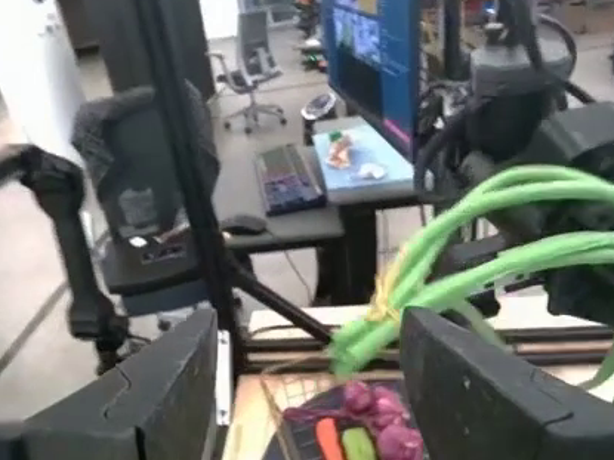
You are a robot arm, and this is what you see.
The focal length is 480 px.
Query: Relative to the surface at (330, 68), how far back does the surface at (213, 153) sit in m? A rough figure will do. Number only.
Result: 0.5
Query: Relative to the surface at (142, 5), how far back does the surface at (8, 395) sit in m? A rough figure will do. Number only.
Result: 1.4
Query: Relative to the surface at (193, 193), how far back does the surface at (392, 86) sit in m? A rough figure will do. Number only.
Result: 0.3
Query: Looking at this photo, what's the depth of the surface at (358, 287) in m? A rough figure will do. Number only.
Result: 1.3
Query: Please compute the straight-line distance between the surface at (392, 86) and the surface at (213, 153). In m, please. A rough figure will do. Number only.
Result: 1.1
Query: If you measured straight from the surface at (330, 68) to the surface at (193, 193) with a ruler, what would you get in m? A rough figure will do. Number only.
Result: 0.9
